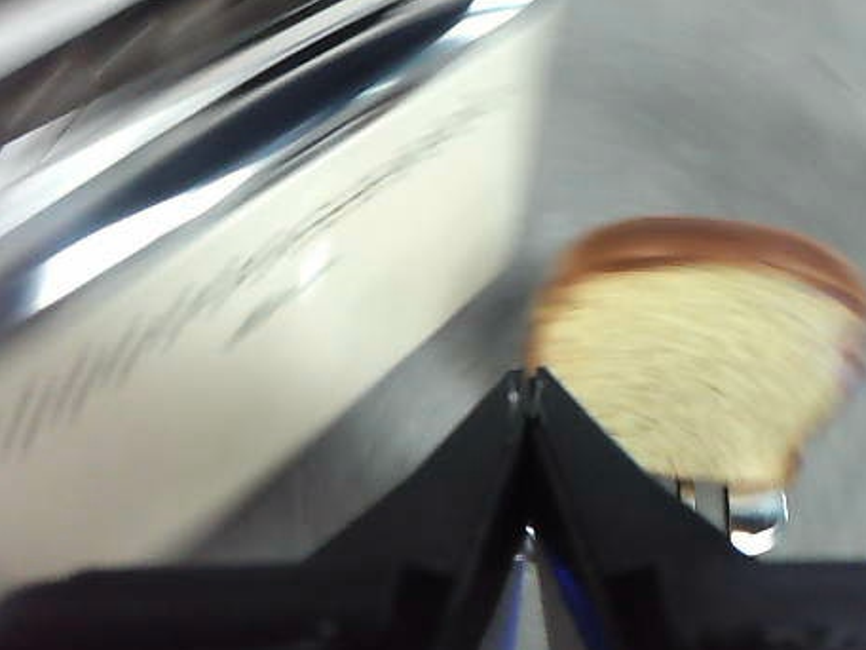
Does the extended centerline of the gripper come within 2 inches of the toaster?
Options: No | Yes
Answer:
No
Does the extended centerline of the gripper come within 1 inch of the bread?
Options: No | Yes
Answer:
No
How far should the end effector advance along its axis to be level with the toaster? In inches, please. Round it.
Answer:
4 inches
fingertips to the bread, forward component along the gripper's axis only?
Options: 5 inches | 9 inches
Answer:
5 inches
